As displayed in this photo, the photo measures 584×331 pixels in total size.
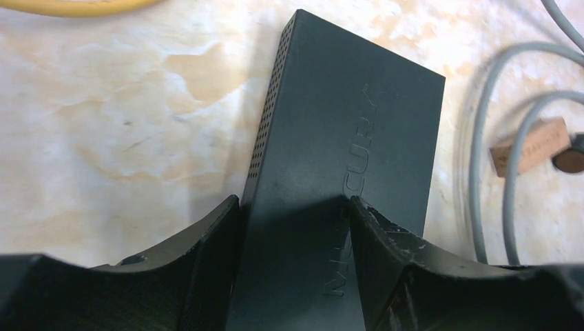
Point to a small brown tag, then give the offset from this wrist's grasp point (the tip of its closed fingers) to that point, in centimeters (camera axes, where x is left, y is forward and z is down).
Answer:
[530, 145], offset (-17.9, 7.7, -3.4)

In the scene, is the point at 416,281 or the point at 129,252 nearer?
the point at 416,281

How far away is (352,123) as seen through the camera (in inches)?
5.99

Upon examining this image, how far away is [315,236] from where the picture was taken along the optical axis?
143mm

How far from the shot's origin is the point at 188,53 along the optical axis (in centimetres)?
15.0

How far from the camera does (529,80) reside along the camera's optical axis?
0.253m

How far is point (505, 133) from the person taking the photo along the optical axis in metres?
0.238

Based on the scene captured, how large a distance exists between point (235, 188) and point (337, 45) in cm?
9.0

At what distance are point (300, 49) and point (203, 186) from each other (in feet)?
0.271

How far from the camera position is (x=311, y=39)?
0.146 m

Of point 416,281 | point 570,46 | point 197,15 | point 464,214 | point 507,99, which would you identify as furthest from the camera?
point 570,46

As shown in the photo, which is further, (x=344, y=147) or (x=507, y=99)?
(x=507, y=99)

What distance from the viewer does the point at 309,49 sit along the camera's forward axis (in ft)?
0.478

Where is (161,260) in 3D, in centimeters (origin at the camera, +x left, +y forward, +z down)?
(3.3, 7.3, 2.3)

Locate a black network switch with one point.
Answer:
[343,158]

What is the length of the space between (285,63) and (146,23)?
0.071 meters

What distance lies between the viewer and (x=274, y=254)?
5.32 inches

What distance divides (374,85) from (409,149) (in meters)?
0.040

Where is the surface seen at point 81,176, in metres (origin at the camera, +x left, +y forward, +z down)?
(0.095, 0.131, 0.005)
